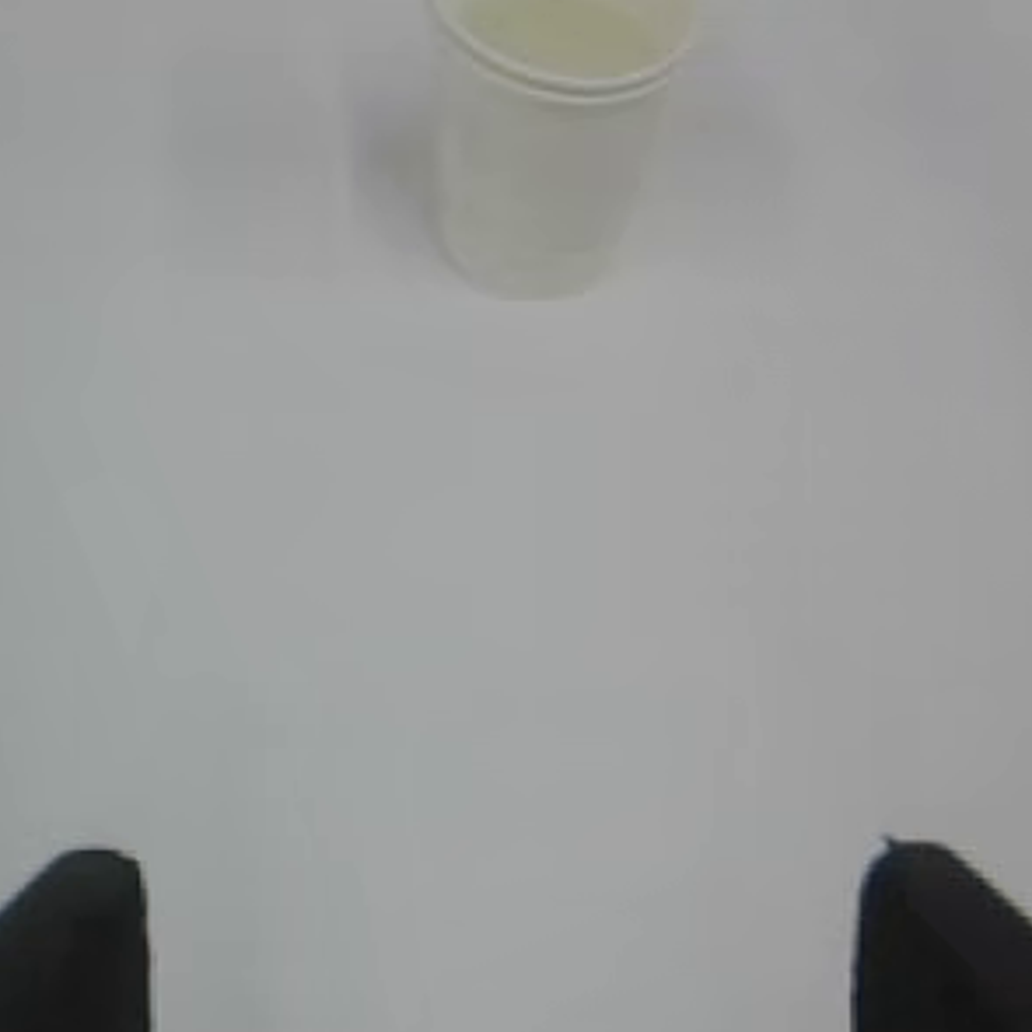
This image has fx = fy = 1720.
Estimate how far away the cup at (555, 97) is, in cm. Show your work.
Actual size ≈ 5.7 cm
Edge pixels: (439, 97), (662, 97)
Apparent size = 662 - 439 = 223 px
Distance from the camera = focal length * actual size / apparent size = 1720 * 5.7 / 223 = 44.0 cm
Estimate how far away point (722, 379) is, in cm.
46.8
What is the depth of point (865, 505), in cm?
44.4
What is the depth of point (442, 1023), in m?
0.353
